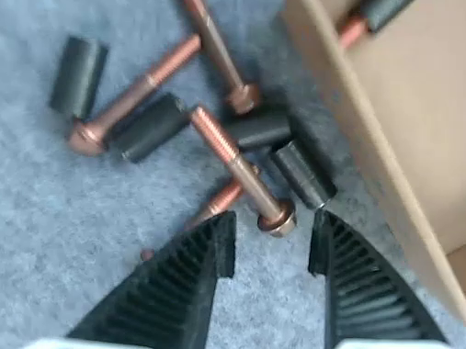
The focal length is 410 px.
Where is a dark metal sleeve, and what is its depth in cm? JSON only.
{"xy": [162, 119], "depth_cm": 18.4}
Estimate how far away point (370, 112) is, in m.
0.149
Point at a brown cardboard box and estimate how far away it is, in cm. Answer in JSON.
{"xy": [439, 101], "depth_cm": 20.7}
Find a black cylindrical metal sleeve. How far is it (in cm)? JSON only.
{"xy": [83, 62], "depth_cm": 17.9}
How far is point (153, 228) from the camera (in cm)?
20.4
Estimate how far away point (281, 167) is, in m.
0.194
